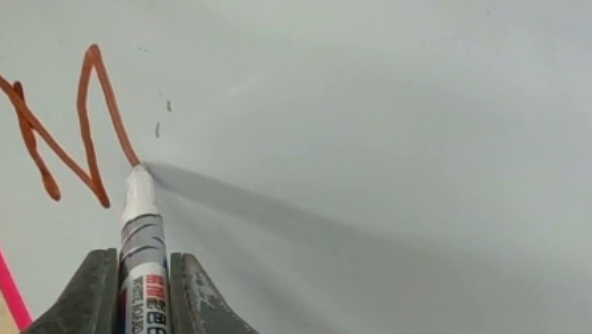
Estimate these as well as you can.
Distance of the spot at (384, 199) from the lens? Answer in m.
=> It's 0.179 m away.
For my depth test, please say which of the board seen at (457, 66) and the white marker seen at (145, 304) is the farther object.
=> Farther: the board
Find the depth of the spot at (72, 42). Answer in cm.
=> Approximately 17.3 cm.
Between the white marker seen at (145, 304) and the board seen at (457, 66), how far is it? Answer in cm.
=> It comes to 8.9 cm.
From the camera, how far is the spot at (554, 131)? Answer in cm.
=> Its depth is about 16.7 cm.
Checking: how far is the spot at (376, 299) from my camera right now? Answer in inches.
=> Approximately 7.5 in.
